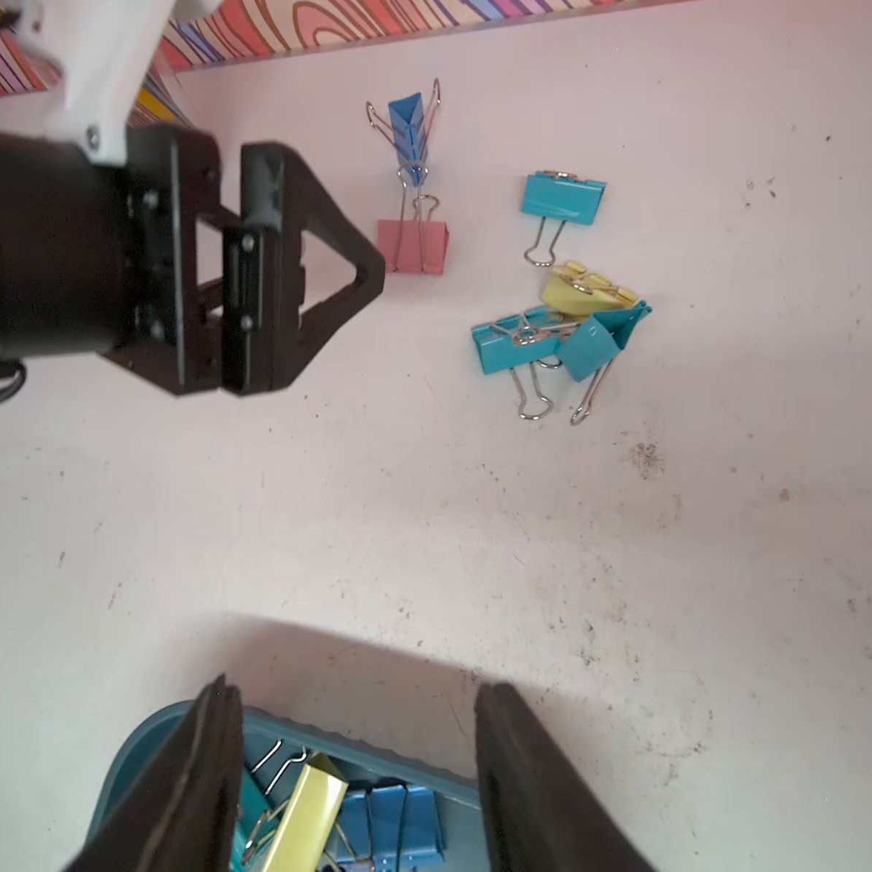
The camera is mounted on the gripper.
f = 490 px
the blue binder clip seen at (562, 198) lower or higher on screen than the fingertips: higher
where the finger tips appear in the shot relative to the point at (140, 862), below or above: above
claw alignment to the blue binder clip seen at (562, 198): 5.2 in right / 2.9 in up
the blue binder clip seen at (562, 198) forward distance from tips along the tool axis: 12.4 in
